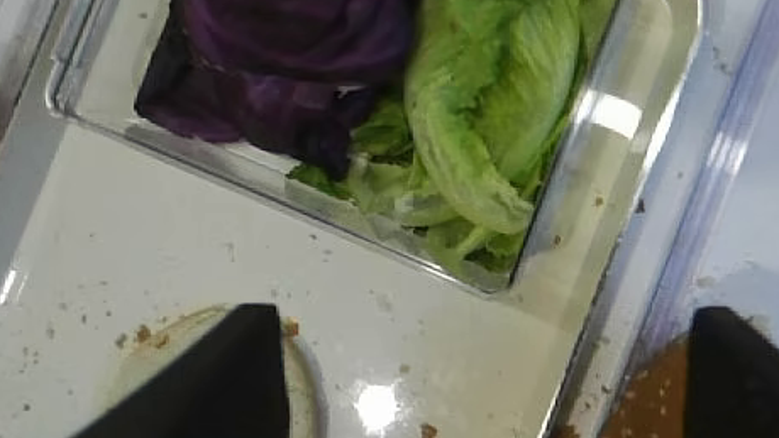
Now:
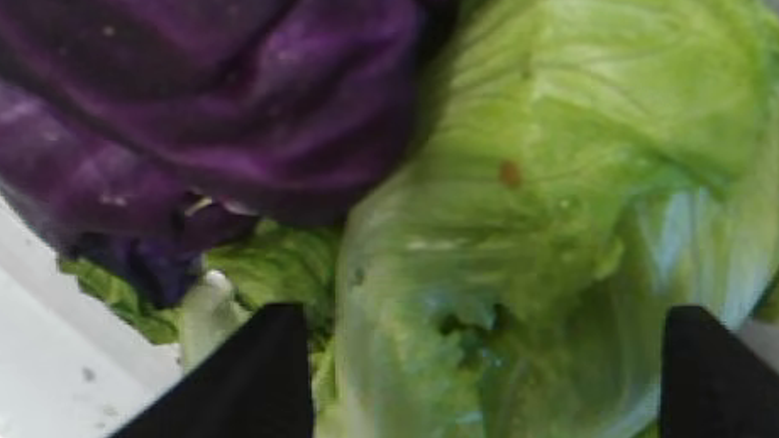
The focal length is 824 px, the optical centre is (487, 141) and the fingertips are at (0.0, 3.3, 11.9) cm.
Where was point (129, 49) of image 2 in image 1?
[300, 29]
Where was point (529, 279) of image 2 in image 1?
[477, 68]
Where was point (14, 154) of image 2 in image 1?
[264, 107]
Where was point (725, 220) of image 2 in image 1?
[549, 23]
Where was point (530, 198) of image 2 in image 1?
[463, 32]
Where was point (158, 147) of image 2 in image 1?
[319, 67]
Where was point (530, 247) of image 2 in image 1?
[471, 53]
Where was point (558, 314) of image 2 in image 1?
[495, 80]
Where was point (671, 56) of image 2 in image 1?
out of view
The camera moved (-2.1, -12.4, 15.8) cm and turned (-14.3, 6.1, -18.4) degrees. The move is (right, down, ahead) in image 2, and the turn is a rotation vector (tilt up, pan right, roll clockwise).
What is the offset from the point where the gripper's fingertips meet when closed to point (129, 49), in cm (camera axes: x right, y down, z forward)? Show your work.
Same point in image 1: (300, 29)
Lens distortion: small
Corrected for the turn = (300, 29) rotated by (14.3, -6.1, 18.4) degrees = (273, -272)
Parallax in y = -272 - 49 = -321 px
Pixels from centre = -272 - 141 = -413 px
Depth = (focal length * move down - pixels from centre * move ahead) / parallax = (824 * (-12.4) - (-413) * 15.8) / (-321) = (-10217.6 - (-6525.4)) / (-321) = -3692.2 / (-321) = 11.5 cm
Right of the camera = (x - centre x) * depth / focal length = (129 - 487) * 11.5 / 824 = -5.0 cm
Down from the camera = (y - centre y) * depth / focal length = (49 - 141) * 11.5 / 824 = -1.3 cm
Offset = (right, down, depth) - fingertips = (-5.0, -1.3, 11.5) - (0.0, 3.3, 11.9) = (-5.0, -4.6, -0.4) cm
Would closing now pinch that exact spot? no
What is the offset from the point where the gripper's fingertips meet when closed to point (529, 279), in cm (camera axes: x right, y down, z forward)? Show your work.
Same point in image 1: (477, 68)
Lens distortion: small
Corrected for the turn = (477, 68) rotated by (14.3, -6.1, 18.4) degrees = (446, -160)
Parallax in y = -160 - 279 = -439 px
Pixels from centre = -160 - 141 = -301 px
Depth = (focal length * move down - pixels from centre * move ahead) / parallax = (824 * (-12.4) - (-301) * 15.8) / (-439) = (-10217.6 - (-4755.8)) / (-439) = -5461.8 / (-439) = 12.4 cm
Right of the camera = (x - centre x) * depth / focal length = (529 - 487) * 12.4 / 824 = 0.6 cm
Down from the camera = (y - centre y) * depth / focal length = (279 - 141) * 12.4 / 824 = 2.1 cm
Offset = (right, down, depth) - fingertips = (0.6, 2.1, 12.4) - (0.0, 3.3, 11.9) = (0.6, -1.2, 0.5) cm
Would closing now pinch that exact spot? maybe
